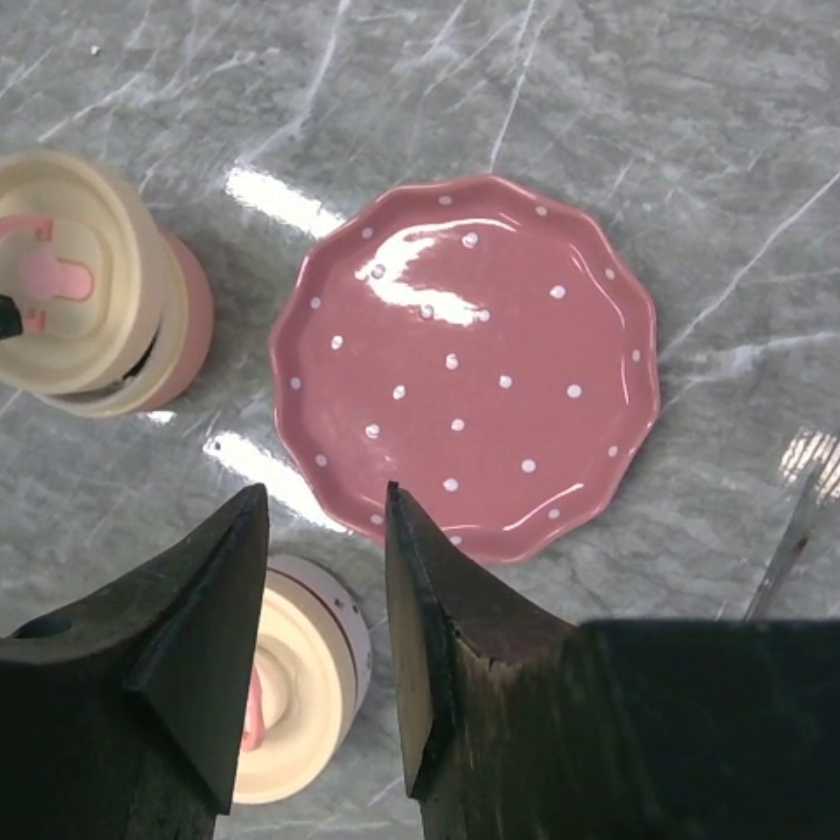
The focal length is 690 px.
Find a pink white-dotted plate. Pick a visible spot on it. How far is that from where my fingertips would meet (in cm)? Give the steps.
Where the fingertips would meet: pixel (322, 502), depth ≈ 14.9 cm
Pink white-dotted plate: pixel (464, 357), depth ≈ 35.8 cm
Ahead = object depth - fingertip depth = 35.8 - 14.9 = 20.9 cm
Right of the fingertips ≈ 6.6 cm
Down from the fingertips ≈ -4.9 cm
Total distance = sqrt(ahead^2 + right^2 + down^2) = sqrt(20.9^2 + 6.6^2 + (-4.9)^2) = 22.5 cm
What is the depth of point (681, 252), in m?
0.336
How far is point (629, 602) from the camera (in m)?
0.350
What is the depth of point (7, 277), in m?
0.336
